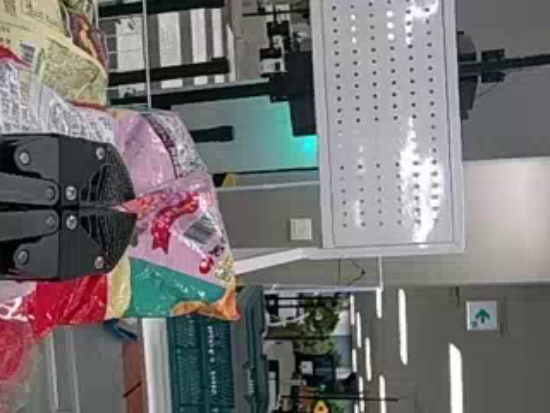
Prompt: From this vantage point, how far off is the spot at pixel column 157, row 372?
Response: 1.02 m from the camera.

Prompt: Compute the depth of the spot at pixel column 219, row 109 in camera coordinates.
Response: 2.22 m, roughly.

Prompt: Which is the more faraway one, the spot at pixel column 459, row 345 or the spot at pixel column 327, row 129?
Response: The spot at pixel column 459, row 345 is further away.

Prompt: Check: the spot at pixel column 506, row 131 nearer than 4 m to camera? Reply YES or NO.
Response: YES

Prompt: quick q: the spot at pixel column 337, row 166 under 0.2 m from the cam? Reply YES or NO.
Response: NO

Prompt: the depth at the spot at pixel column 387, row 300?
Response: It's 3.09 m away.

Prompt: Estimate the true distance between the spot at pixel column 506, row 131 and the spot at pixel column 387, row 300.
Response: Roughly 1.52 m.

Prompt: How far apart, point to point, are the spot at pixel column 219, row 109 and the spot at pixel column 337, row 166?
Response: The distance is about 1.83 m.

